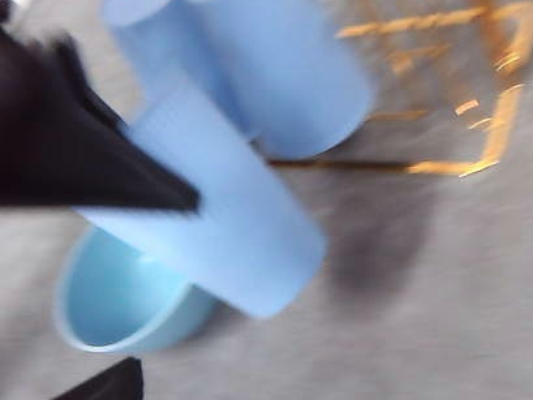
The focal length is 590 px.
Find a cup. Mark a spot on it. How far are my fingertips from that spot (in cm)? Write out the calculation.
Where the fingertips would meet: at (348, 375), depth ~ 12.3 cm
Cup: at (302, 86), depth ~ 33.5 cm
Ahead = object depth - fingertip depth = 33.5 - 12.3 = 21.2 cm
Right of the fingertips ~ -2.4 cm
Down from the fingertips ~ -11.4 cm
Distance = sqrt(ahead**2 + right**2 + down**2) = sqrt(21.2**2 + (-2.4)**2 + (-11.4)**2) = 24.2 cm
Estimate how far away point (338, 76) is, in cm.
34.2
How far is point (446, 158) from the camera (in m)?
0.370
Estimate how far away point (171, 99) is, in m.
0.203
